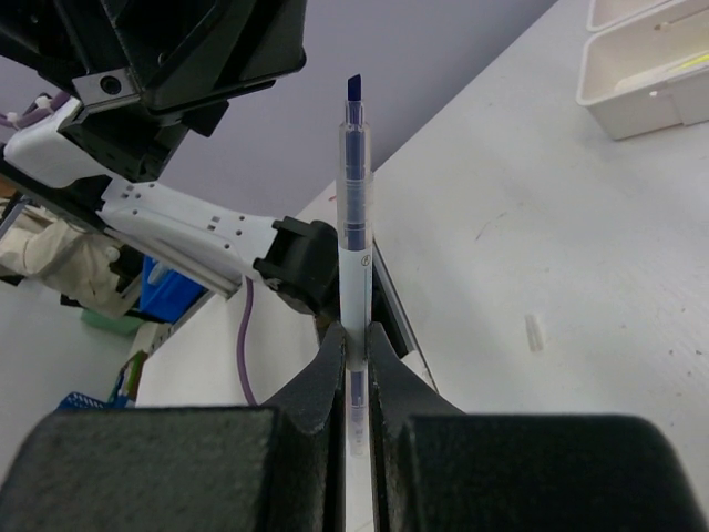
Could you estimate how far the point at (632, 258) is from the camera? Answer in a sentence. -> In this image, the depth of the point at (632, 258) is roughly 35.3 cm.
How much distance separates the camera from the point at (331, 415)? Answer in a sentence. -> In camera coordinates, the point at (331, 415) has a depth of 7.7 cm.
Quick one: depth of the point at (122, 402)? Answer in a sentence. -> Looking through the camera, the point at (122, 402) is about 218.6 cm away.
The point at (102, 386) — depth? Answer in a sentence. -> The camera sees the point at (102, 386) at a depth of 247.4 cm.
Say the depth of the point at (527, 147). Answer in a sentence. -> From the lens, the point at (527, 147) is about 49.3 cm away.
